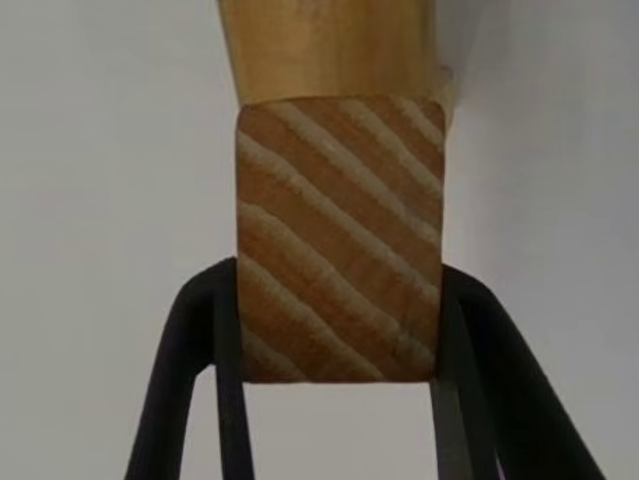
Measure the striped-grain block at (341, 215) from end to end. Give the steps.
True size ≈ 3.4 cm
Edges: (341, 98), (341, 381)
Size in pixels = 381 − 98 = 283 px
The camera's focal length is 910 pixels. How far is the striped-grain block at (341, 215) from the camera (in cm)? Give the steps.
Depth = focal length × true size ÷ size in pixels = 910 × 3.4 ÷ 283 = 10.9 cm
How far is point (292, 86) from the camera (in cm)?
13.6
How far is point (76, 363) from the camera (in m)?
0.295
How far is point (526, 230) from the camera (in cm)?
19.7
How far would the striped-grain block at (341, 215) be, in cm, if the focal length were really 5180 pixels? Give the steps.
Depth = focal length × true size ÷ size in pixels = 5180 × 3.4 ÷ 283 = 62.2 cm
